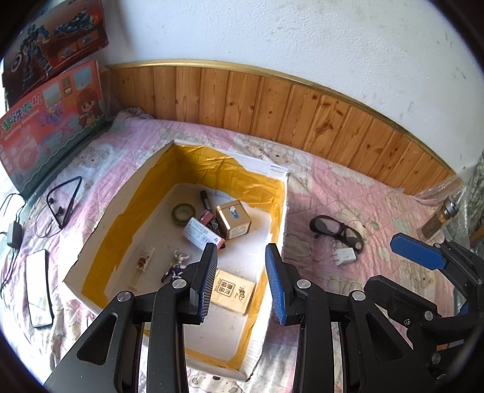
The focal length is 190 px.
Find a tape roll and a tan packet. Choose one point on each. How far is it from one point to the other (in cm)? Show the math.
Tape roll: at (183, 212), depth ≈ 35.0 cm
Tan packet: at (233, 291), depth ≈ 25.0 cm
Offset across the image ≈ 14.7 cm
Depth offset = 35.0 - 25.0 = 10.0 cm
Distance = √(offset across the image² + depth offset²) = √(14.7² + 10.0²) = 17.8 cm
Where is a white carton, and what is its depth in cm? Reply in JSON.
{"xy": [201, 235], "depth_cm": 30.7}
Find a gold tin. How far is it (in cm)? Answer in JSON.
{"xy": [233, 219], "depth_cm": 30.9}
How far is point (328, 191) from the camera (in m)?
0.46
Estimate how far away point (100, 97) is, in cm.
49.3
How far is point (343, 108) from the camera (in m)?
0.44
